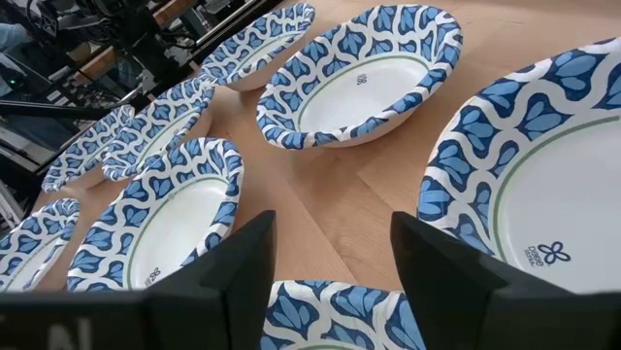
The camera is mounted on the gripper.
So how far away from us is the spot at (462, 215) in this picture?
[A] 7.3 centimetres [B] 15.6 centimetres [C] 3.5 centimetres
[B]
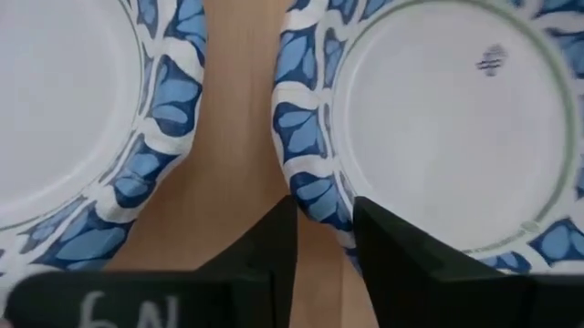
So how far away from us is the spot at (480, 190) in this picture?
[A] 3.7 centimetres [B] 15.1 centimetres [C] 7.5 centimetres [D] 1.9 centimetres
[B]
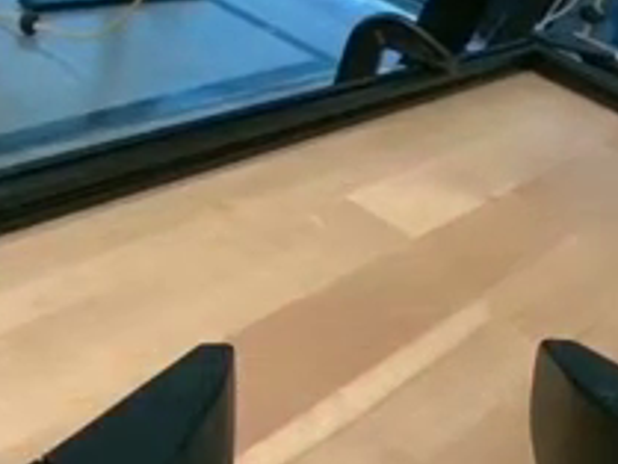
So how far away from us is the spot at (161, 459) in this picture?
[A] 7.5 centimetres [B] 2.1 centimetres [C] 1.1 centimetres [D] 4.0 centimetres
[A]
